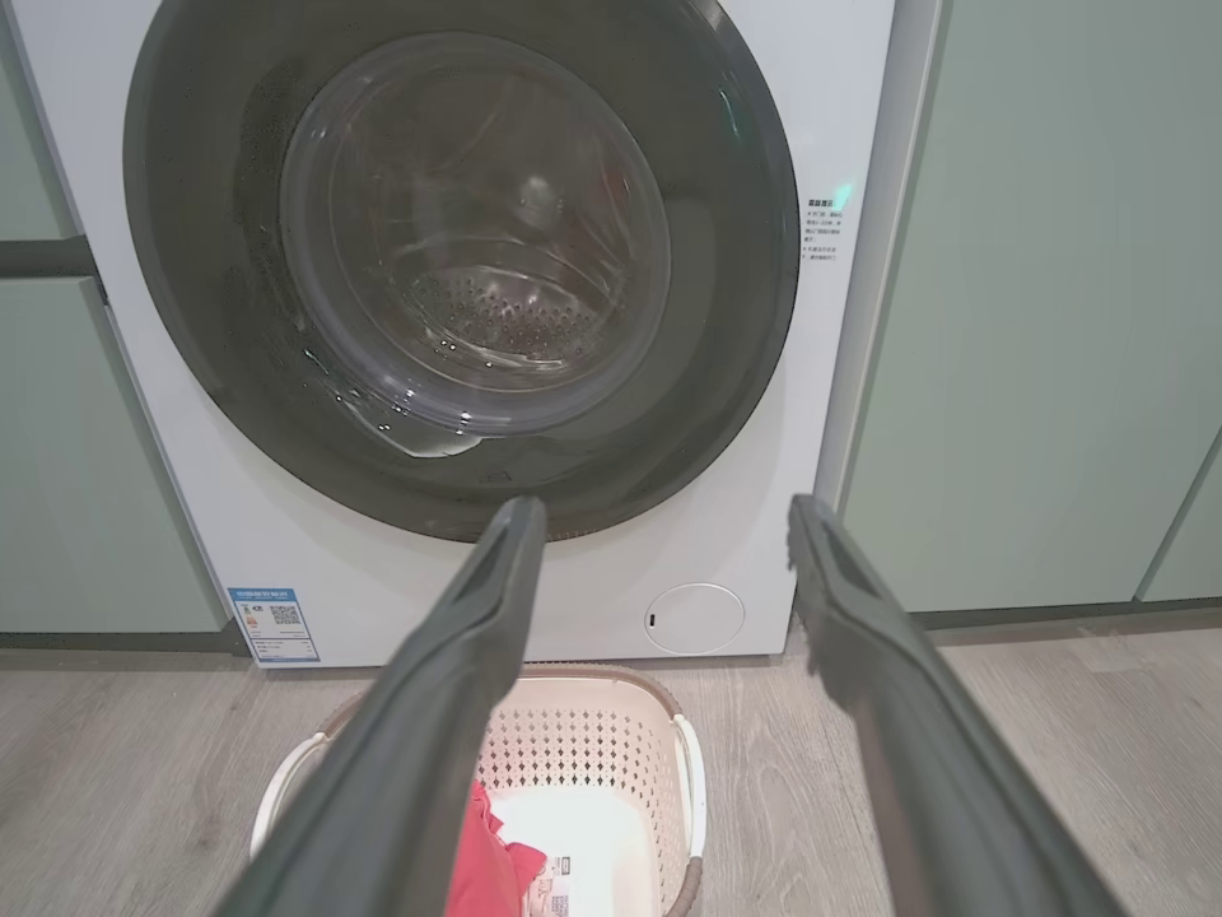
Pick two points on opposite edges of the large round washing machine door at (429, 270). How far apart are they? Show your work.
True span ≈ 47.8 cm
Endpoints: (144, 270), (797, 270)
Span in pixels = 797 − 144 = 653 px
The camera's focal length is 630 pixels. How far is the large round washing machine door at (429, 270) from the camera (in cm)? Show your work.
Distance = focal length × true span / span in pixels = 630 × 47.8 / 653 = 46.1 cm
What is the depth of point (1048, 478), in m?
0.659
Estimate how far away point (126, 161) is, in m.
0.410
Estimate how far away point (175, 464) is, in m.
0.552
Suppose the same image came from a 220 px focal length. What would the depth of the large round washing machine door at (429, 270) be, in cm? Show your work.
Distance = focal length × true span / span in pixels = 220 × 47.8 / 653 = 16.1 cm
